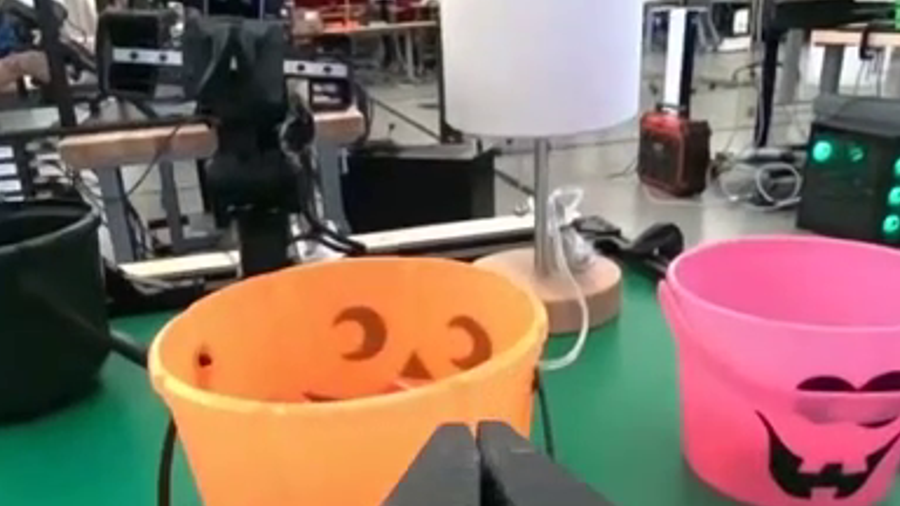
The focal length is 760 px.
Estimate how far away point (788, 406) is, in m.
0.372
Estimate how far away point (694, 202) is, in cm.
390.6
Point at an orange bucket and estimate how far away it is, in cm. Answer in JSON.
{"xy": [338, 354], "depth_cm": 42.0}
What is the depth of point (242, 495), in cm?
29.1
